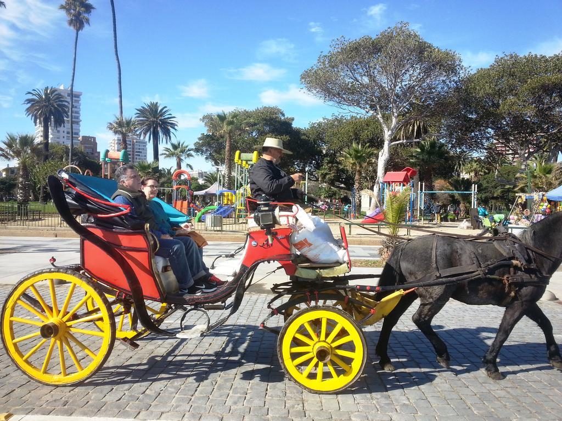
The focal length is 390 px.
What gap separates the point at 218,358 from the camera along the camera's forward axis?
4234 mm

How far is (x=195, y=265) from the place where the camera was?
4250 mm

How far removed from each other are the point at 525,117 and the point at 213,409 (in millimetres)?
34780

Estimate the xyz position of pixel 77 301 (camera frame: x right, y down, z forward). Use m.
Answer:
(-3.34, 1.49, 6.40)

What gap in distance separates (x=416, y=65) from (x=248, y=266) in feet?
89.2

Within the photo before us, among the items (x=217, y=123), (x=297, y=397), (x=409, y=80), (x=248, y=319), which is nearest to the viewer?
(x=297, y=397)

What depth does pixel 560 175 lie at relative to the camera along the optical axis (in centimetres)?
2050

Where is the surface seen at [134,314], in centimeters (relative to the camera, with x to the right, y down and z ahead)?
(-158, 113, 421)

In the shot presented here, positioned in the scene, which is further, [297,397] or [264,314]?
[264,314]

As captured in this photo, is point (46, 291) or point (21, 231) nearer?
point (46, 291)

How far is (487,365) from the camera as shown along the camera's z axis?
3824mm

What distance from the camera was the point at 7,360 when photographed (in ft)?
13.1

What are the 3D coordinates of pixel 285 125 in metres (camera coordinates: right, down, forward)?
(0.46, -9.53, 43.84)

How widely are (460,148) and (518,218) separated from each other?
1740 centimetres

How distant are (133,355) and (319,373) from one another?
214 cm

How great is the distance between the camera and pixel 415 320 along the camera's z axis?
3.91 metres

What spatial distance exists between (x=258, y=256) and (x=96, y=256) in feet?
4.95

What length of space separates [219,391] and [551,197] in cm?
1509

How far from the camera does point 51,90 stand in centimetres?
6506

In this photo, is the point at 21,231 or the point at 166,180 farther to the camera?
the point at 166,180

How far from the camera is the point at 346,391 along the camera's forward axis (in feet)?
11.5

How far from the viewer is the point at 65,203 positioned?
3.52 metres

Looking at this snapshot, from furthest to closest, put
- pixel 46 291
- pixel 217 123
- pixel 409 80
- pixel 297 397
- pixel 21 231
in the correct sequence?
pixel 217 123 > pixel 409 80 > pixel 21 231 > pixel 46 291 > pixel 297 397
